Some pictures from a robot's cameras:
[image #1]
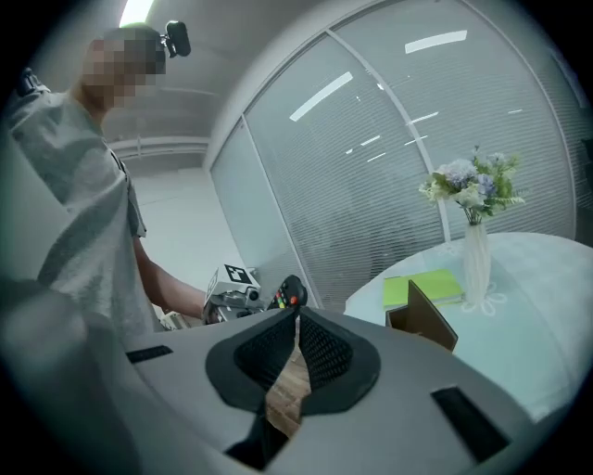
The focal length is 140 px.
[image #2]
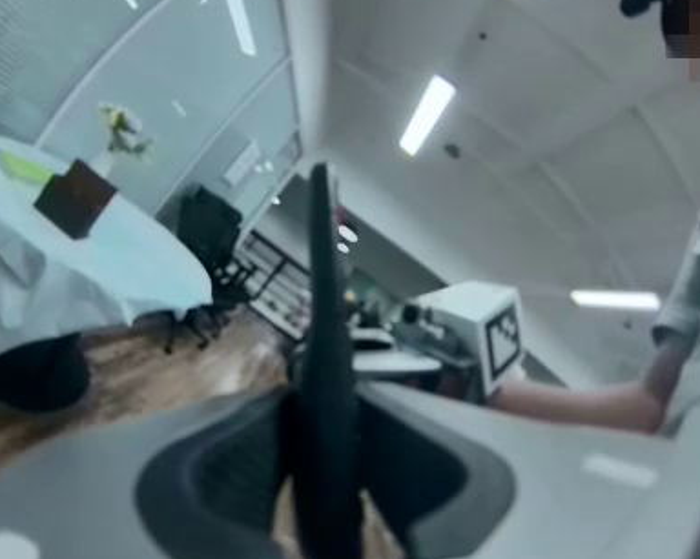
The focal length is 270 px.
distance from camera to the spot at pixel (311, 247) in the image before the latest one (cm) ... 114.7
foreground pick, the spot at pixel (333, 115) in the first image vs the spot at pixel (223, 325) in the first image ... spot at pixel (223, 325) in the first image
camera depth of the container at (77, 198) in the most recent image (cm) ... 46.4
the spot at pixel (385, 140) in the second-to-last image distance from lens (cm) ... 61.2
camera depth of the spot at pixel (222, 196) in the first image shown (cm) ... 180.2
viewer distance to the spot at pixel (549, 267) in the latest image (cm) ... 388.1
